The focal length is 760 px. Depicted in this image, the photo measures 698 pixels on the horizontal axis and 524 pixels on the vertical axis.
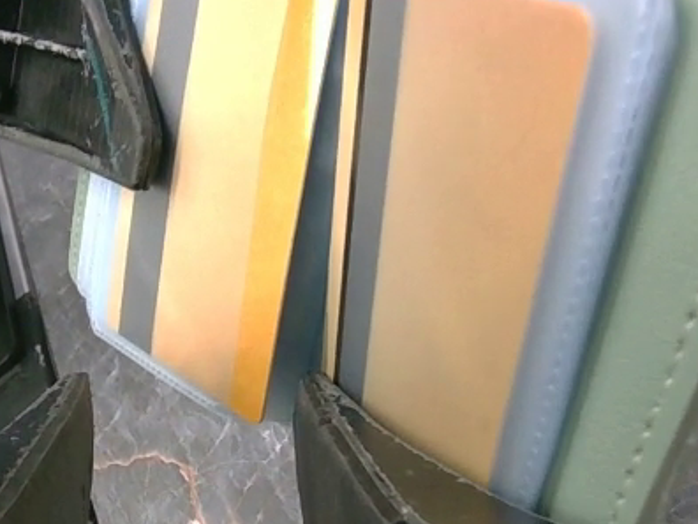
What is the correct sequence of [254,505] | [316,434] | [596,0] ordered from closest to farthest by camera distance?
[596,0] → [316,434] → [254,505]

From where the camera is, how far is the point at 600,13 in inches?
3.85

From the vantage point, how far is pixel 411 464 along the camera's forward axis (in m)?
0.099

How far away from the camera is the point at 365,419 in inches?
4.65

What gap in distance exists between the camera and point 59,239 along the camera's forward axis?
458 millimetres

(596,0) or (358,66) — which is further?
(358,66)

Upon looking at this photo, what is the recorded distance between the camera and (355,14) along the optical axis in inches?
4.82

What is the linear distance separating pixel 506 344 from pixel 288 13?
65mm

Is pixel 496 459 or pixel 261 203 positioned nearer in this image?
pixel 496 459

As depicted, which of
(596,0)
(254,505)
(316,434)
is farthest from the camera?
(254,505)

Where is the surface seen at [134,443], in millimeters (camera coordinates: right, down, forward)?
(-98, 84, 336)

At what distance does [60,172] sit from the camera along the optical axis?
0.503 metres

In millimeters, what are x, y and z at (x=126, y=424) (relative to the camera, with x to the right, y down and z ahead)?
(-105, 77, 345)

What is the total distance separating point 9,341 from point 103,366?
7.3cm

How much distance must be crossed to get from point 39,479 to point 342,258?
61 mm

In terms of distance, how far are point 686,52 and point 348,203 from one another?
0.170 ft

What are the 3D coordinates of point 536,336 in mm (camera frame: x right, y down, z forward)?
(24, 10, 107)

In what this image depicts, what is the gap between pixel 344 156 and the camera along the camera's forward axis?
0.126 m

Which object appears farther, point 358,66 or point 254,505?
point 254,505

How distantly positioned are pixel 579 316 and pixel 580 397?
1.1 cm

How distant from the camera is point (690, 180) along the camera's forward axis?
9.4 centimetres

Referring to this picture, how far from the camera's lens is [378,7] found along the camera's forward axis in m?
0.119

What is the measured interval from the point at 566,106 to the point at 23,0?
0.149 m
